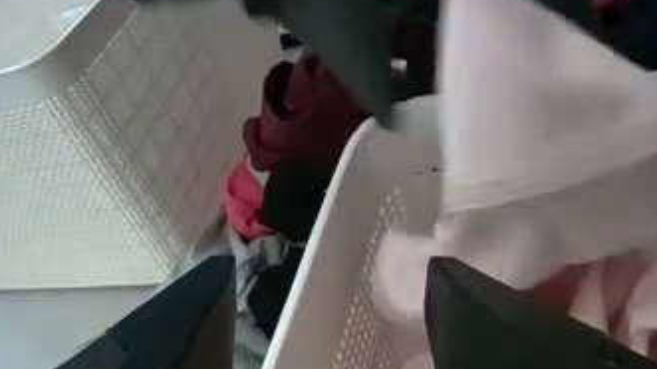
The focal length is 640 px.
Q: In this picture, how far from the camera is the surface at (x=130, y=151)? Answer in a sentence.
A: The range from the camera to the surface at (x=130, y=151) is 42.4 cm.
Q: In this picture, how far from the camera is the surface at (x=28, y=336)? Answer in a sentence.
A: The range from the camera to the surface at (x=28, y=336) is 51.2 cm.
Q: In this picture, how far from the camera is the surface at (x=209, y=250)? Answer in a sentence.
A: The range from the camera to the surface at (x=209, y=250) is 49.9 cm.
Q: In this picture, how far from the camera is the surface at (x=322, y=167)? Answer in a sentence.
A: The range from the camera to the surface at (x=322, y=167) is 42.6 cm.
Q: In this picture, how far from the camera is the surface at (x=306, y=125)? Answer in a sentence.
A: The range from the camera to the surface at (x=306, y=125) is 41.9 cm.
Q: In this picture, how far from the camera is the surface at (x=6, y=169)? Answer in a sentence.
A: The range from the camera to the surface at (x=6, y=169) is 42.2 cm.
